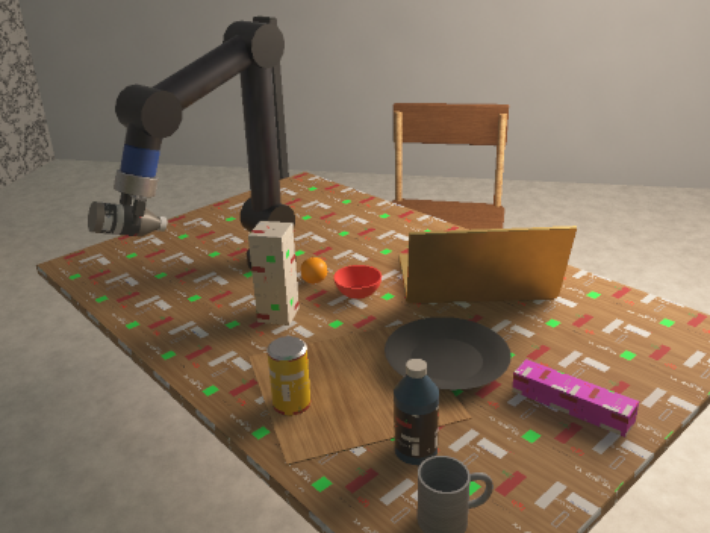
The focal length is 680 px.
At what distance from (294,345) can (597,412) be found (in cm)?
49.2

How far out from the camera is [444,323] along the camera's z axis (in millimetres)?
1368

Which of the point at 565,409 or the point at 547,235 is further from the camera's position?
the point at 547,235

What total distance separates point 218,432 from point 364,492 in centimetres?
27.6

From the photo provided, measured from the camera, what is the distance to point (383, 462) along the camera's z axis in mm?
1067

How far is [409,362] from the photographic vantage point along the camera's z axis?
1019 millimetres

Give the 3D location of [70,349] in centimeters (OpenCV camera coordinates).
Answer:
(-113.9, 33.2, 267.2)

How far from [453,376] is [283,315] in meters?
0.370

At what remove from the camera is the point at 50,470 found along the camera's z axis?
2094 millimetres

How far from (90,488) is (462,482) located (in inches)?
58.02

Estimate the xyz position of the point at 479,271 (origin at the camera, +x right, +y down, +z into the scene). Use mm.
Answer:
(251, 10, 1408)

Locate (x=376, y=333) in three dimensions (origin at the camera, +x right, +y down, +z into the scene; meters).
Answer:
(0.042, 0.134, 1.372)

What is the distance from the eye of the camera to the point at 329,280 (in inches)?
61.87

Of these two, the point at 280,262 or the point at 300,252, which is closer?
the point at 280,262

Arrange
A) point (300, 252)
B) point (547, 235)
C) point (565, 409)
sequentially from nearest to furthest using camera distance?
point (565, 409) → point (547, 235) → point (300, 252)

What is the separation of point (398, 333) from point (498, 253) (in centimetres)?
25.6

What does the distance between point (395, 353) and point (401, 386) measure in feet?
0.866

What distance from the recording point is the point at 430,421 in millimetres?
1028

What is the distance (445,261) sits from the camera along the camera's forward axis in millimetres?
1383

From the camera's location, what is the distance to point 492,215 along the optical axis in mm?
2567

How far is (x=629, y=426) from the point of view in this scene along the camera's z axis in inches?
43.55

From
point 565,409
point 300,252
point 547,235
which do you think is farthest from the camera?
point 300,252
